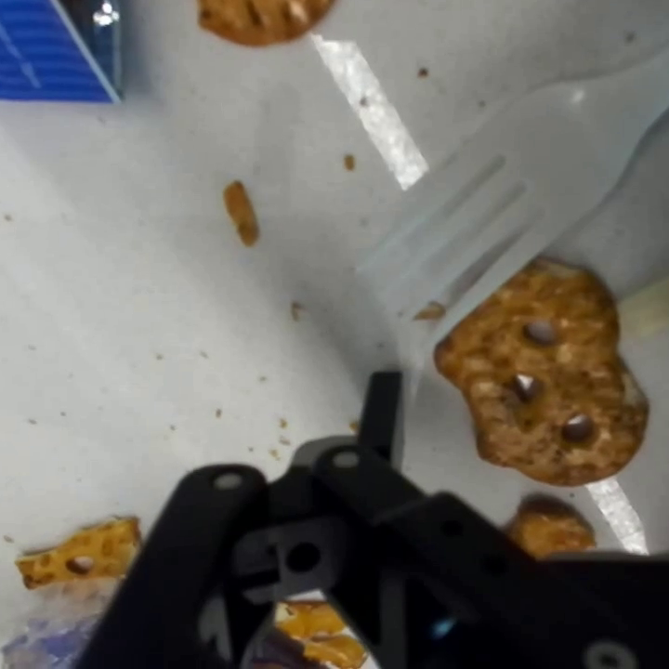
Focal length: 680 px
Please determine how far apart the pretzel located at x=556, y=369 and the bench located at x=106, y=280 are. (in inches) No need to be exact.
Approx. 4 in.

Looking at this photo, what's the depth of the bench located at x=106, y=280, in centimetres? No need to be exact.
Approx. 16 cm.

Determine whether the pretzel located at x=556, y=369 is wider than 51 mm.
No.

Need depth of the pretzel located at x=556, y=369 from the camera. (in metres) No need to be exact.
Approx. 0.16 m.

